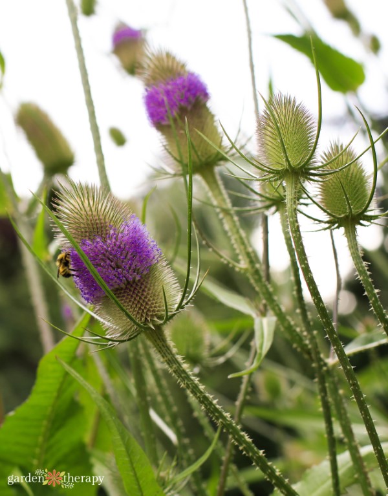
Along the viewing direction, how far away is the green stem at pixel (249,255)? 41.6cm
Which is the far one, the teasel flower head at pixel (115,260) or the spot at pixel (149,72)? the spot at pixel (149,72)
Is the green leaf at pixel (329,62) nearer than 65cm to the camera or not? yep
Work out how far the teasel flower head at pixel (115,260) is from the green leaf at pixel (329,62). 23.5cm
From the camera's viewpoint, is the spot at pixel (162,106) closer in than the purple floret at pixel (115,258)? nope
